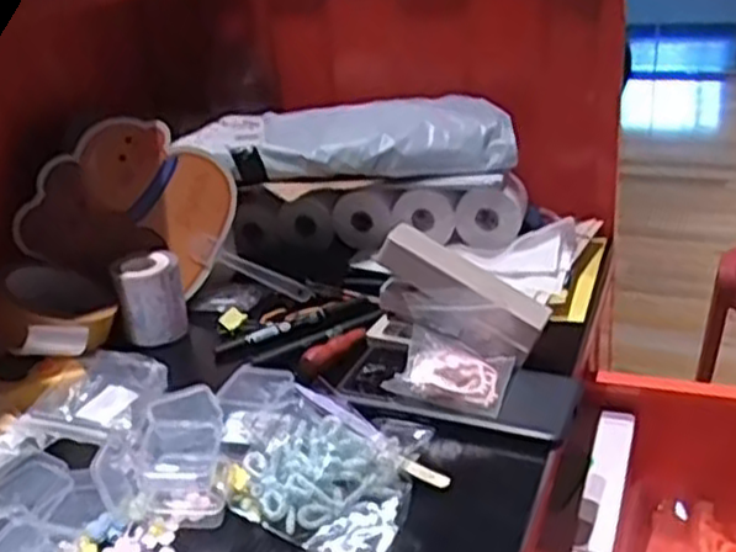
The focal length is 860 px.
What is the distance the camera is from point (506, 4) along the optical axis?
748 millimetres

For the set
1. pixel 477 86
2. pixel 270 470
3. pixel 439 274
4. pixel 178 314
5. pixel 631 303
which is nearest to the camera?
pixel 270 470

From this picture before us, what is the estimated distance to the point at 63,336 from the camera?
23.47 inches

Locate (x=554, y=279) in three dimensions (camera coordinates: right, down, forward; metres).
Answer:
(0.148, 0.002, 0.690)

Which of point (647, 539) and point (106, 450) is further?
point (647, 539)

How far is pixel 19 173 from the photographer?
745mm

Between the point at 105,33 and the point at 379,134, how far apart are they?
0.29 meters

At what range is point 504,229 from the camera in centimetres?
73.6

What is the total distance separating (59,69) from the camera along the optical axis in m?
0.79

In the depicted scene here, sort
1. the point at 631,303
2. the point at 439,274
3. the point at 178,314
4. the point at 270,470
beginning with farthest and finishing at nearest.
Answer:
the point at 631,303, the point at 178,314, the point at 439,274, the point at 270,470

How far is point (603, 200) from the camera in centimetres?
80.7

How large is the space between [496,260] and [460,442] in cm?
20.9

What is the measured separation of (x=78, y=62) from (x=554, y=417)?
0.54 m

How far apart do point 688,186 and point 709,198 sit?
7.1cm

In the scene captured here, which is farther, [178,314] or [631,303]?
[631,303]

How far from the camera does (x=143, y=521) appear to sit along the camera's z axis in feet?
1.63

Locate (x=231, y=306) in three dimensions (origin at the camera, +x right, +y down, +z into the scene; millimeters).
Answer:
(-116, 26, 724)

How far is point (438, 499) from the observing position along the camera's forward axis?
1.660 ft

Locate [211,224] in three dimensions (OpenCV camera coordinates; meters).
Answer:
(-0.132, -0.043, 0.721)

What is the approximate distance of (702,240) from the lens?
2.22m

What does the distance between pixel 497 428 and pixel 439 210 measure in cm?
25.0

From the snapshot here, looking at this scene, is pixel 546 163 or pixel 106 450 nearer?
pixel 106 450

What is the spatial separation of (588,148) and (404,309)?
0.966ft
